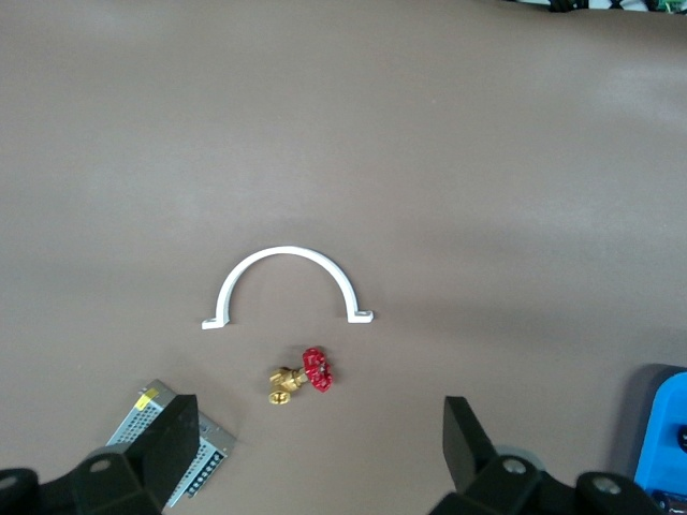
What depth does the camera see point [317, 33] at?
18.4 inches
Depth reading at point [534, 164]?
18.5 inches
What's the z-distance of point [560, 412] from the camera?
19.7 inches
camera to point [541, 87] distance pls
18.2 inches
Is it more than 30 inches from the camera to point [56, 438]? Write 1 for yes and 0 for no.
0
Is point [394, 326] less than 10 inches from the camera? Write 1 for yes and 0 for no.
0
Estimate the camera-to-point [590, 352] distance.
19.3 inches
